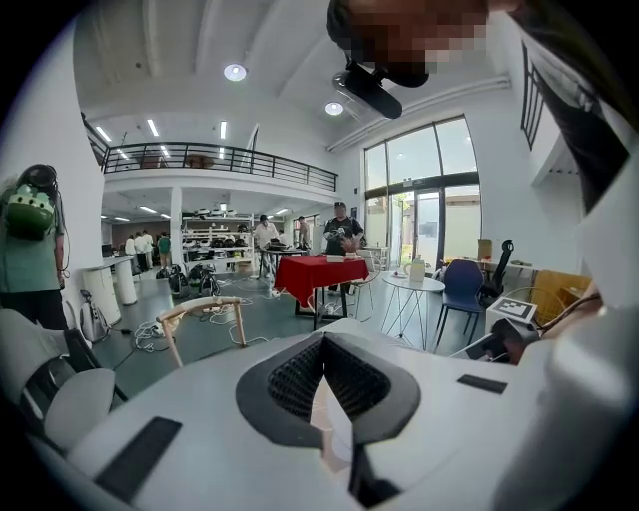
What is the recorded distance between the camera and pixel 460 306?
1.082 meters

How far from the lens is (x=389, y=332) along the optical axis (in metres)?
1.475

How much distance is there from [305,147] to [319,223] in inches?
119.78

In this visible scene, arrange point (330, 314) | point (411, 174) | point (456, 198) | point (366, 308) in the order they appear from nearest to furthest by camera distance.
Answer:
1. point (330, 314)
2. point (366, 308)
3. point (456, 198)
4. point (411, 174)

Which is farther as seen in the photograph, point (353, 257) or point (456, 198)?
point (456, 198)

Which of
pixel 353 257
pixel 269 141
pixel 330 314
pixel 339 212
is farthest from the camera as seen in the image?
pixel 269 141

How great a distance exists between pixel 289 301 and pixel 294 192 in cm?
353.7

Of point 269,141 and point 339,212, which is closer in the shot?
point 339,212

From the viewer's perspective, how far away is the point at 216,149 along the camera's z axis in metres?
3.310

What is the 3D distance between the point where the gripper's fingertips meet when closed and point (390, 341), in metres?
0.414

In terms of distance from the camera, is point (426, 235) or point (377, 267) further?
point (377, 267)

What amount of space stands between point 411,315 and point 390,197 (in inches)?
143.68

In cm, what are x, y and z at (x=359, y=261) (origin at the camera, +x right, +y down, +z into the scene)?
(38.5, 3.5, 152.7)

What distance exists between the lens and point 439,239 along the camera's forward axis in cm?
324.1

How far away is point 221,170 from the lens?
3.217 meters

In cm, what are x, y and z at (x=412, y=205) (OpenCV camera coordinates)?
(255.4, -151.6, 378.5)

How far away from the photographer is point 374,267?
14.526 ft

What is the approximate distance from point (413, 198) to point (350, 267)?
3661 millimetres

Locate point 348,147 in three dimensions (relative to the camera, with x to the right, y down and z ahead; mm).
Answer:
(985, -4140, 4836)

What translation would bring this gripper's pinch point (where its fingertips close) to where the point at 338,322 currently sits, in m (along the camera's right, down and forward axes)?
(0.053, 0.184, 0.423)

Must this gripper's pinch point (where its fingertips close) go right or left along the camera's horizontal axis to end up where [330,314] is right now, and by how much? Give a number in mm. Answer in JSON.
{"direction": "right", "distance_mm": 98}

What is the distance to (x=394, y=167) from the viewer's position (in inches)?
154.47

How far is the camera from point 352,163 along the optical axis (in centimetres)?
478.7

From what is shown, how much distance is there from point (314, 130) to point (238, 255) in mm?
5140

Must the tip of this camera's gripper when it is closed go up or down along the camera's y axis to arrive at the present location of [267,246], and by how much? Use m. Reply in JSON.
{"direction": "up", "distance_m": 0.308}

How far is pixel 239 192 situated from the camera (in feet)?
12.220

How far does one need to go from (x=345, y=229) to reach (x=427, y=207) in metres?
2.917
